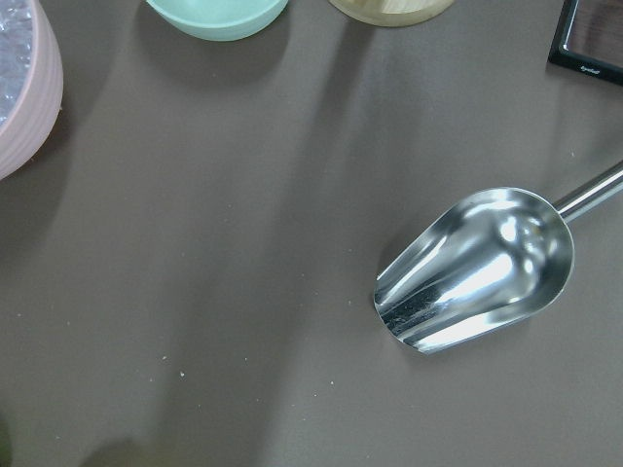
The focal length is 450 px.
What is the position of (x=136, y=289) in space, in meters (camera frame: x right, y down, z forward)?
(-0.142, 0.046, 0.363)

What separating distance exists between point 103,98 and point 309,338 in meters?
0.266

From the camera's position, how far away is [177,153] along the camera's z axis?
37.8 centimetres

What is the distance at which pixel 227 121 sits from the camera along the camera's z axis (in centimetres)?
38.1

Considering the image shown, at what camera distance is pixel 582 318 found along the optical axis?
357 mm

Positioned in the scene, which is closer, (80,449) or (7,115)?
(7,115)

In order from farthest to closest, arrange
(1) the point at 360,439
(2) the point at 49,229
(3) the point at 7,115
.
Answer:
(2) the point at 49,229 > (1) the point at 360,439 > (3) the point at 7,115

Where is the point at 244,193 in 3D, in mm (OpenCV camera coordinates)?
(-56, -32, 373)

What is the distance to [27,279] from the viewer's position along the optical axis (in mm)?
365

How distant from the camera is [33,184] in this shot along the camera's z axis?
1.230ft

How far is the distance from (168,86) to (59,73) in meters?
0.085

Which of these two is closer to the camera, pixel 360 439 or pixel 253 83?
pixel 360 439

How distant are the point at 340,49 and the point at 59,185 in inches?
10.37

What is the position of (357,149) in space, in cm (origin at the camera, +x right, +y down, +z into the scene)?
(3.8, -6.9, 37.7)

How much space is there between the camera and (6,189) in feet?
1.230

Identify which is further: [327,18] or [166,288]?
[327,18]

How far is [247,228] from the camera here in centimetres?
36.9

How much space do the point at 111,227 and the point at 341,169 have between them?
7.68 inches

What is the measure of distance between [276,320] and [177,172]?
0.148 m

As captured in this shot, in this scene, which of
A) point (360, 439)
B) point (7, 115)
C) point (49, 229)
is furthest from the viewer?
point (49, 229)

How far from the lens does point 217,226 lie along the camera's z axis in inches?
14.54

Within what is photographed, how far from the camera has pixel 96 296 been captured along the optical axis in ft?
1.189

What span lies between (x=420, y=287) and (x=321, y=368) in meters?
0.099
